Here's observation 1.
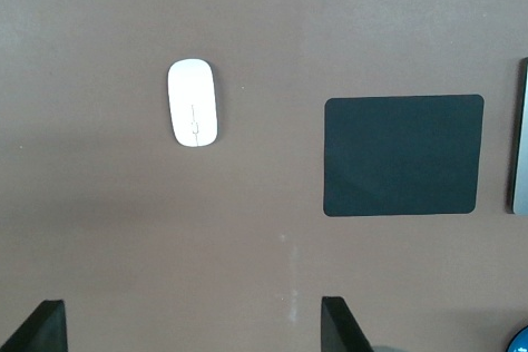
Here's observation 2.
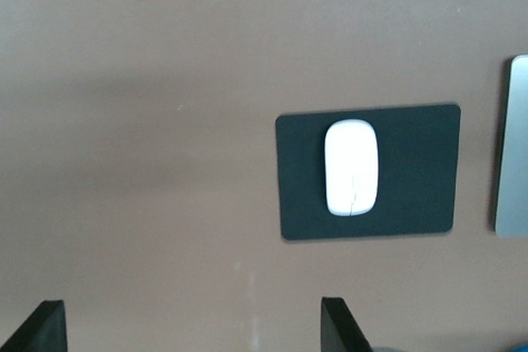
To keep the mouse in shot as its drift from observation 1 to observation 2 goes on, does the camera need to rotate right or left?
Right
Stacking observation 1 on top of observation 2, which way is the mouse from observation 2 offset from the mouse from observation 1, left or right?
Right
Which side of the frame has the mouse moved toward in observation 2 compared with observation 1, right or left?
Right
